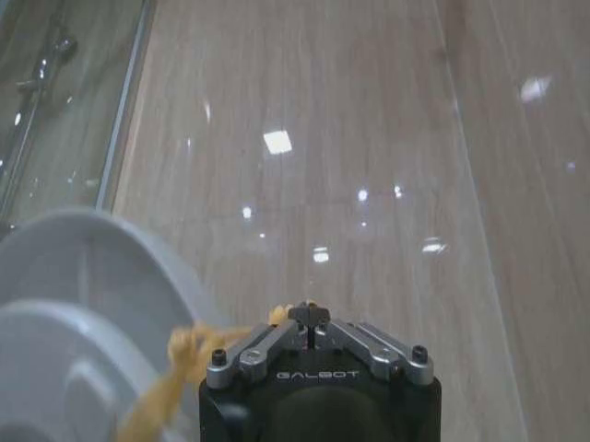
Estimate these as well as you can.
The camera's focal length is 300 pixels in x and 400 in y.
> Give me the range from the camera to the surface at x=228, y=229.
85.2 centimeters
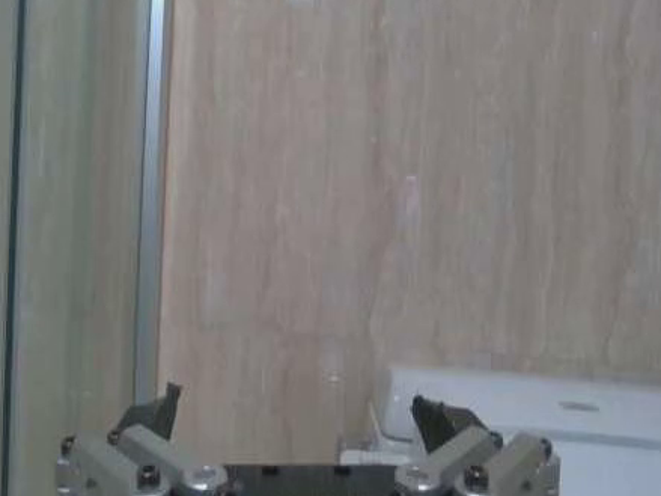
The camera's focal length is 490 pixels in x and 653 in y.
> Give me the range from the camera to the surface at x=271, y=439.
79.9 centimeters
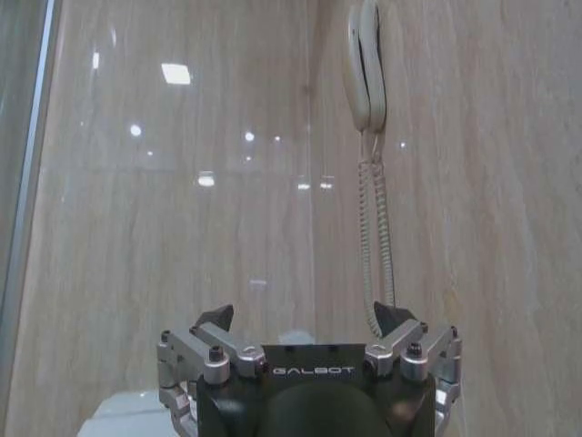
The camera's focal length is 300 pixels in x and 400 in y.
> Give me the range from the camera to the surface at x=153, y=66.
110.0 centimeters
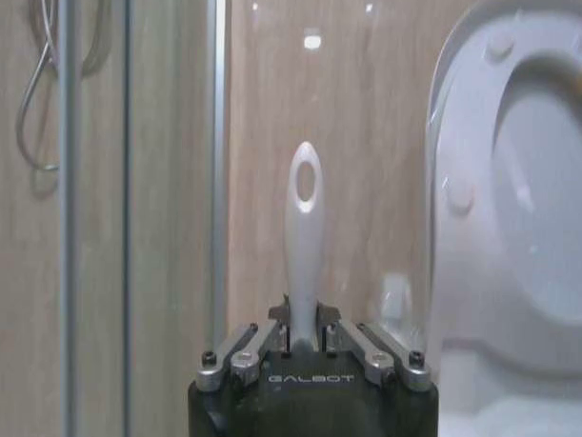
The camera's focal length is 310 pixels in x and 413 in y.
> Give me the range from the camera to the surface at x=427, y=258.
43.5 centimeters
